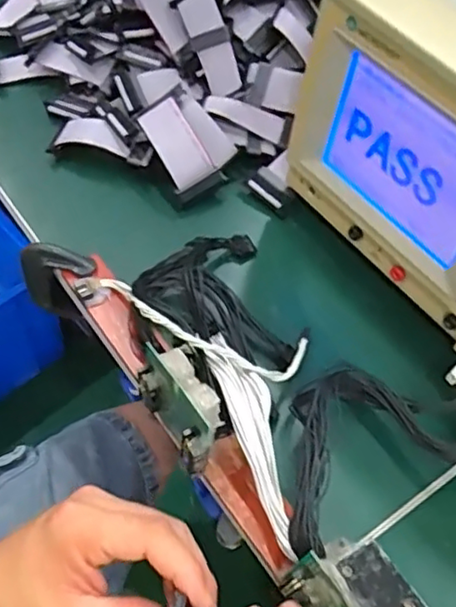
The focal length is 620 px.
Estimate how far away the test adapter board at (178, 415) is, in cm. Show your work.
Edge pixels: (145, 344), (211, 448)
Actual size: about 7.2 cm
Size in the image = sqrt((211 - 145)^2 + (448 - 344)^2) = 123 px
Depth = focal length * actual size / size in the image = 620 * 7.2 / 123 = 36.3 cm
